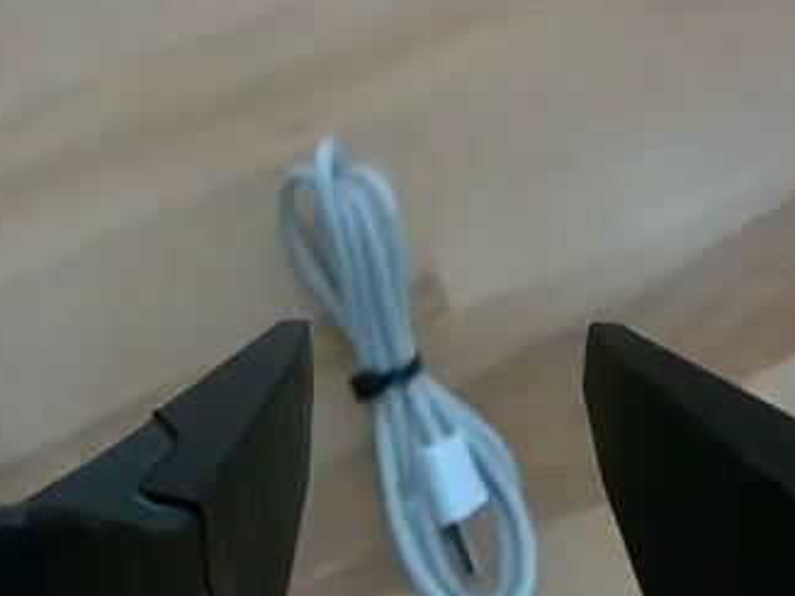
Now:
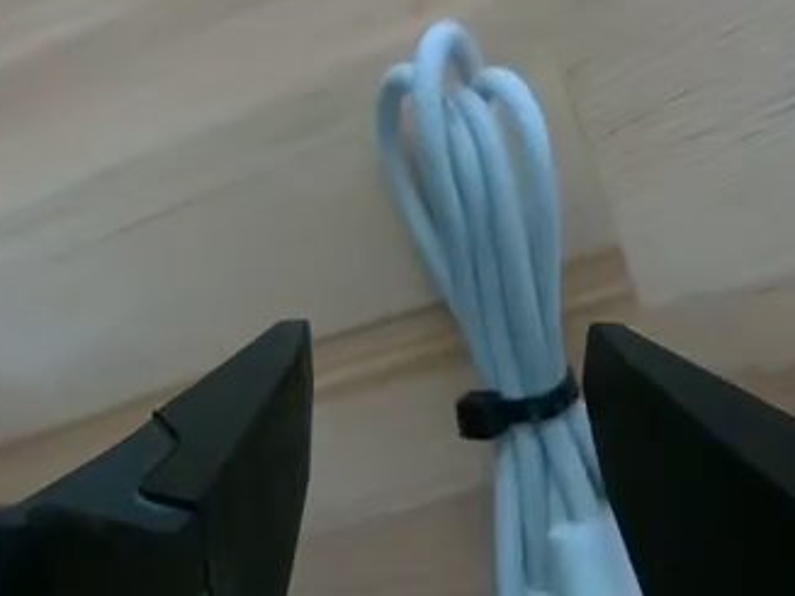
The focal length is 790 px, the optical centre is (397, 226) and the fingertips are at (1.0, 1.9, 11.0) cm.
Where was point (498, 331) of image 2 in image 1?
[375, 331]
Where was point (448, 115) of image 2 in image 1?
[336, 196]
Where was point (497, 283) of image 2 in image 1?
[372, 302]
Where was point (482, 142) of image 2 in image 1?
[358, 212]
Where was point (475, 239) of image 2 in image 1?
[357, 275]
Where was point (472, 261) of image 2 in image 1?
[356, 289]
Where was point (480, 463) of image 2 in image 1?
[366, 418]
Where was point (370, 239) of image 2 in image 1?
[259, 287]
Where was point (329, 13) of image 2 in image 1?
[240, 134]
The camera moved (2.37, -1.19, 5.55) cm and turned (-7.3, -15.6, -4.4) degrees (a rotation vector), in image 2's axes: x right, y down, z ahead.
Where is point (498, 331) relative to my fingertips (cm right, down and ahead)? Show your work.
Same point in image 1: (375, 331)
Lens distortion: small
Corrected for the turn = (375, 331) rotated by (7.3, 15.6, 4.4) degrees = (589, 237)
Shift in y = 237 − 331 = -94 px
Pixels from centre = 237 − 226 = 11 px
Depth = (focal length × move down − pixels from centre × move ahead) / shift = (790 × (-1.19) − 11 × 5.55) / (-94) = (-940.1 − 61.05) / (-94) = -1001.15 / (-94) = 10.7 cm
Right of the camera = (x − centre x) × depth / focal length = (498 − 397) × 10.7 / 790 = 1.4 cm
Down from the camera = (y − centre y) × depth / focal length = (331 − 226) × 10.7 / 790 = 1.4 cm
Offset = (right, down, depth) − fingertips = (1.4, 1.4, 10.7) − (1.0, 1.9, 11.0) = (0.4, -0.5, -0.3) cm
Between the fingers? yes
